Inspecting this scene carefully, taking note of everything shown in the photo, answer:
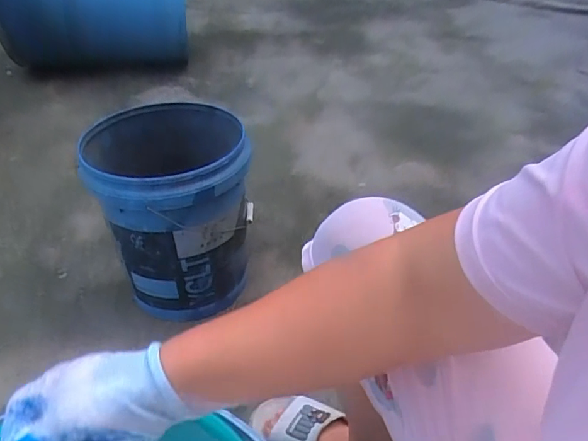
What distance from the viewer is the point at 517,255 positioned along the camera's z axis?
27.0 centimetres

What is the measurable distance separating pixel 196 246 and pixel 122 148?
299 millimetres

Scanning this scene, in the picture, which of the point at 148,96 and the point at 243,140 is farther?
the point at 148,96

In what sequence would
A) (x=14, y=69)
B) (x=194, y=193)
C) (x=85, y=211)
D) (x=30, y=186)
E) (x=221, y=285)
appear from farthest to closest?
(x=14, y=69) > (x=30, y=186) > (x=85, y=211) > (x=221, y=285) > (x=194, y=193)

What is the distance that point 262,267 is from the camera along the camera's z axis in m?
1.249

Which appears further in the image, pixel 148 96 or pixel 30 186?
pixel 148 96

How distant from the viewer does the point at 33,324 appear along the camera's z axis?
1.019 meters

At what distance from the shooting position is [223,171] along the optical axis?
831 mm

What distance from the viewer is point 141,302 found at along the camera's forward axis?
3.370 feet

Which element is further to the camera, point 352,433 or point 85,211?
point 85,211

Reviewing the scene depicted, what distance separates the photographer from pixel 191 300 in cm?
99.8

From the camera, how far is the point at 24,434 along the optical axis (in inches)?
15.05

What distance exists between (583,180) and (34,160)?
160.9cm

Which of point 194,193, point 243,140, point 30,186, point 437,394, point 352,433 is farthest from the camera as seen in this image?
point 30,186

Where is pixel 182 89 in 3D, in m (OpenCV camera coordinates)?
(-0.513, -0.604, 2.170)

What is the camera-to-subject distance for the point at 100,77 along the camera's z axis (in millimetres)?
2029

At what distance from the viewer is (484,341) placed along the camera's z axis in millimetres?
345

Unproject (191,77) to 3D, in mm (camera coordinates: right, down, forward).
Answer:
(-452, -633, 2075)

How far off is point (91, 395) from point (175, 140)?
0.747 metres

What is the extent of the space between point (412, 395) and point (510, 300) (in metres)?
0.201

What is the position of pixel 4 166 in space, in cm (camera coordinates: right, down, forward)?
(-94.7, -17.8, 153.8)

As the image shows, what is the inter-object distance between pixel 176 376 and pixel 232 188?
519mm

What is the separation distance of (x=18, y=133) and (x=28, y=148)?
0.295 feet
